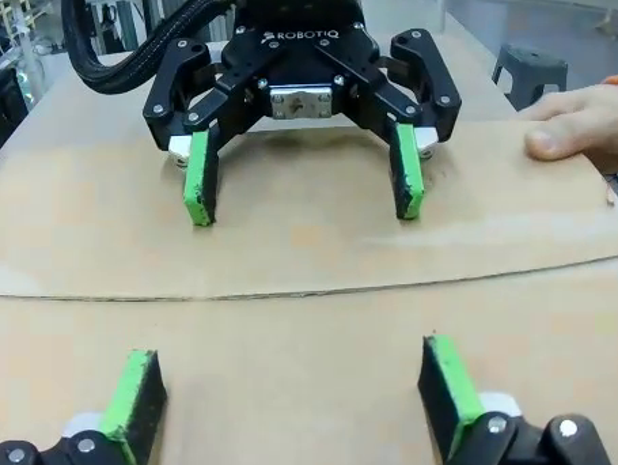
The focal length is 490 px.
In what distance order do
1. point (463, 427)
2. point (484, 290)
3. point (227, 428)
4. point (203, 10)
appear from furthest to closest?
point (203, 10) → point (484, 290) → point (227, 428) → point (463, 427)

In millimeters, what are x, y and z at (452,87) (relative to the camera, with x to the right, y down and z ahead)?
(68, -67, 217)

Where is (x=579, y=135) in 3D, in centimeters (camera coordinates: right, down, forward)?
(14.8, -5.1, 23.7)

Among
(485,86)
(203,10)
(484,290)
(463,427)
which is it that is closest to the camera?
(463,427)

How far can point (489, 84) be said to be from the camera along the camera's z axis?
0.549 meters

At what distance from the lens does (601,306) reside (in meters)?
0.160

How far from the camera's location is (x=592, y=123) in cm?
23.8

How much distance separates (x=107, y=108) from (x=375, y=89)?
42.4cm

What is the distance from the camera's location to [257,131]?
267 millimetres

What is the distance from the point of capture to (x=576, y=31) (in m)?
3.228

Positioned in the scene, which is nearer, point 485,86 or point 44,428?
point 44,428

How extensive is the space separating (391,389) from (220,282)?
0.073 m

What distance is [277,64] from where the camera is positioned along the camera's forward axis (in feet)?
0.751

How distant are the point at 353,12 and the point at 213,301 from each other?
157 mm

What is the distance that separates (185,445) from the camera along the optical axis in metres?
0.125

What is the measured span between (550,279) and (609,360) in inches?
1.93

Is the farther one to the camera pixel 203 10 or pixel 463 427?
pixel 203 10

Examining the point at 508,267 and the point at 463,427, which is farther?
the point at 508,267

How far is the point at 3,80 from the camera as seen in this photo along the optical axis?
1.572 m

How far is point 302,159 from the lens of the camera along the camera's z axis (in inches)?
9.66

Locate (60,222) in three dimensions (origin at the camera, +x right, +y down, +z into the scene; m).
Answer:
(-0.110, -0.004, 0.200)
